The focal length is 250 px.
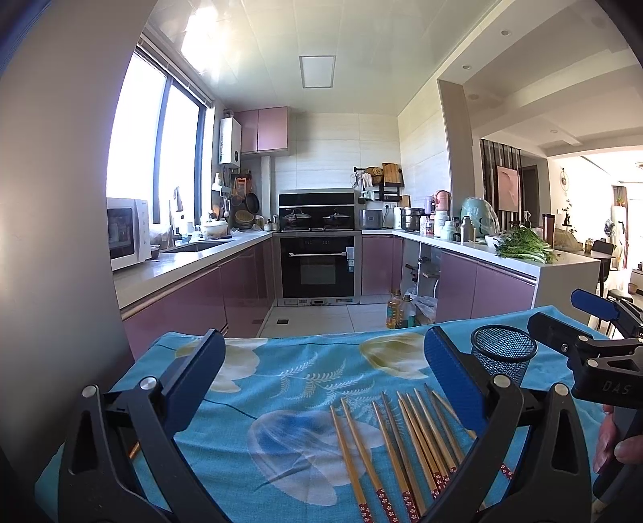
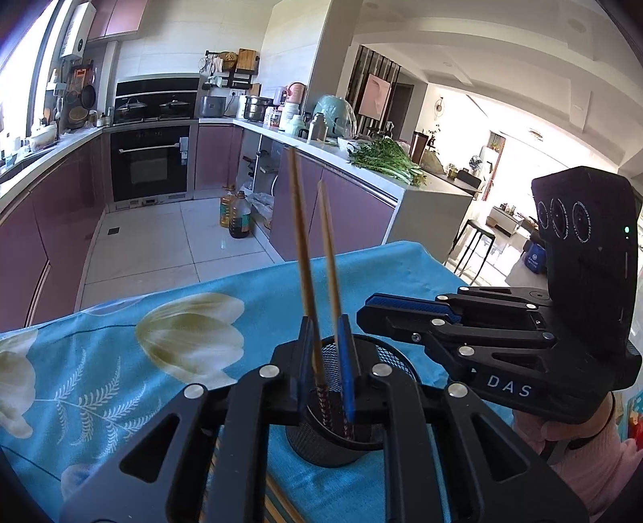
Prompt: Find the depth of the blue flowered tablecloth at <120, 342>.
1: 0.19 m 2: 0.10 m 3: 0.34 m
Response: 1: 0.19 m

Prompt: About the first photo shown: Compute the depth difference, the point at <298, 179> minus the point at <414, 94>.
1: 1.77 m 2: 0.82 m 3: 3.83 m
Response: 2: 0.82 m

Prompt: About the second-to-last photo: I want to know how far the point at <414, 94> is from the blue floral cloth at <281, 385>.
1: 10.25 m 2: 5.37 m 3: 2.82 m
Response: 3: 2.82 m

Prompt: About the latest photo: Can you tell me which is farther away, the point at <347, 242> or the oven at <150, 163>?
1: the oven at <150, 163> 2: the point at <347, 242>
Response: 1: the oven at <150, 163>

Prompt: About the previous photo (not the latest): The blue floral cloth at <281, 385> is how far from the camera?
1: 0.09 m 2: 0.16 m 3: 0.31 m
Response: 3: 0.31 m

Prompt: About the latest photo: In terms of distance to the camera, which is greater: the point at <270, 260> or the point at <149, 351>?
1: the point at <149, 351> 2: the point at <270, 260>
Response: 2: the point at <270, 260>

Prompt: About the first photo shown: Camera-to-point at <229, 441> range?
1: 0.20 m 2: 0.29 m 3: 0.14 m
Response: 1: 0.20 m

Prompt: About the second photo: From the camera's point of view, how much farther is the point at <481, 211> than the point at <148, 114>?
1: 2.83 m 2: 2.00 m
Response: 1: 2.83 m

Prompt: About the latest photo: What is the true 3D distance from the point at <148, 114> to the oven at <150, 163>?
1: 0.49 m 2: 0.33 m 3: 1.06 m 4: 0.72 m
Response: 1: 0.49 m

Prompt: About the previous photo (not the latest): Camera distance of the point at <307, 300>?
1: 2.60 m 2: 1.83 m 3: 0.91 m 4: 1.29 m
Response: 1: 2.60 m

